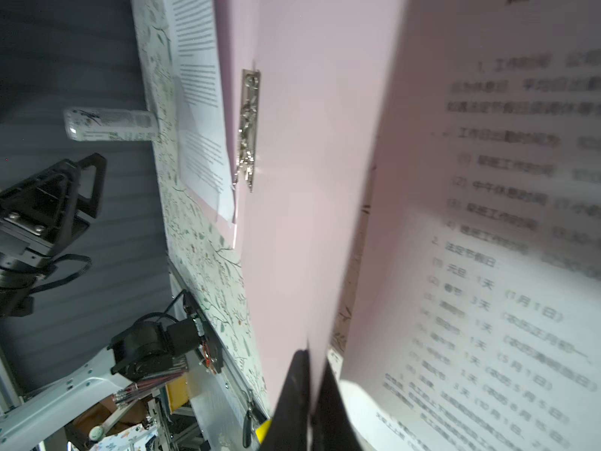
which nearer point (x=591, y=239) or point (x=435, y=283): point (x=591, y=239)
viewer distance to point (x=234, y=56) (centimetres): 23.3
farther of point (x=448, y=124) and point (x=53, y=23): point (x=53, y=23)
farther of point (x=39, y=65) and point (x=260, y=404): point (x=39, y=65)
